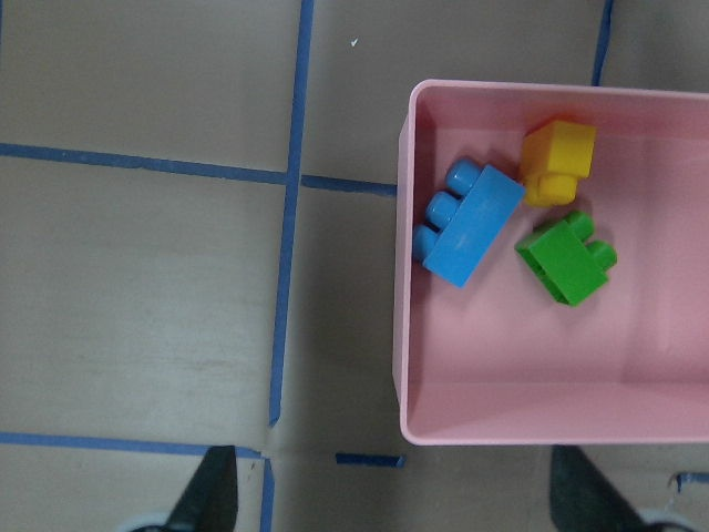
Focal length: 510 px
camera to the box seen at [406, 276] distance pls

13.3 inches

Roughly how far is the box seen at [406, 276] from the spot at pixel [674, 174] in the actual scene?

10.8 inches

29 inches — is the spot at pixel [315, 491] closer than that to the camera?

yes

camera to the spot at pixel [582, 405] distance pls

16.0 inches

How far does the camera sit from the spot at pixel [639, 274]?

17.6 inches

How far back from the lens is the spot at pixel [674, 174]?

17.3 inches

